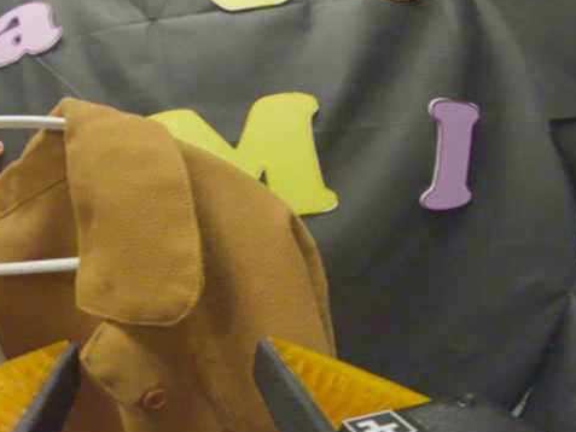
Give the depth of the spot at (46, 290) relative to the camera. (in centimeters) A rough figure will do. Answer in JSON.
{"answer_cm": 16}
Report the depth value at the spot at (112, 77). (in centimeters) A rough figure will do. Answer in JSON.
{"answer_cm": 63}
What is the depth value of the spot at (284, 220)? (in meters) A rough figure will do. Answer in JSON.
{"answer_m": 0.17}
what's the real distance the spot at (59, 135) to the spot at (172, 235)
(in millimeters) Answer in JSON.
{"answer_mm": 77}
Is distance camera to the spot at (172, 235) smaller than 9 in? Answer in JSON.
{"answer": true}
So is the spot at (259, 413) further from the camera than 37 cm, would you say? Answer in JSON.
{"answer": false}
